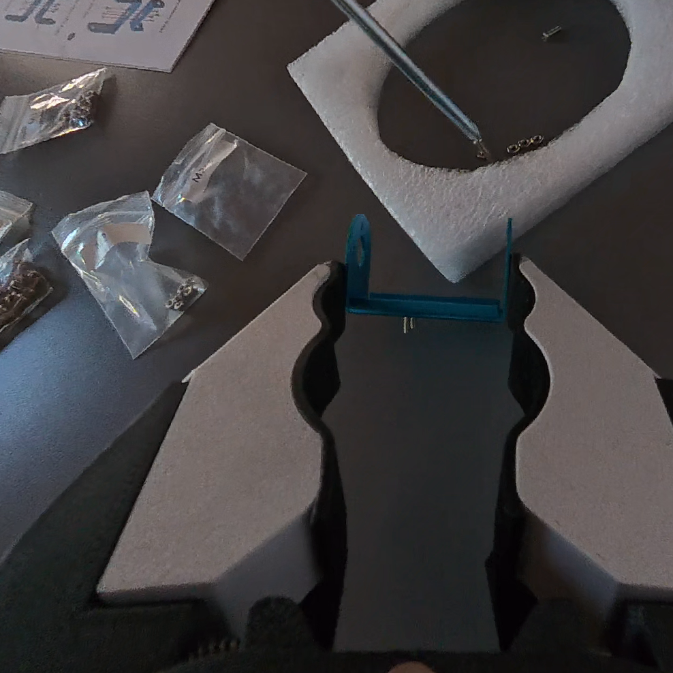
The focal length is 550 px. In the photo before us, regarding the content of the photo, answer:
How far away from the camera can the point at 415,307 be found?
5.60 inches

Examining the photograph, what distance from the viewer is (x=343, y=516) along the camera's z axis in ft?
0.509

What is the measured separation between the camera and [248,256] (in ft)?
0.695

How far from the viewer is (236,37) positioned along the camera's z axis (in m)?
0.265

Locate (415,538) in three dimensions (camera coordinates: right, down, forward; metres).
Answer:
(0.023, 0.054, 0.148)

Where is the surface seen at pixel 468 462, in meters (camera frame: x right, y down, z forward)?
(0.037, 0.034, 0.148)

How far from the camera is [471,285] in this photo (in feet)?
0.542

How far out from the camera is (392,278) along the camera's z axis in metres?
0.179

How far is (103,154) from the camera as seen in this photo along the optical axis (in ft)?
0.908

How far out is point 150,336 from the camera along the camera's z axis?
21.8 cm

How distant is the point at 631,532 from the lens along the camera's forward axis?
0.064 m
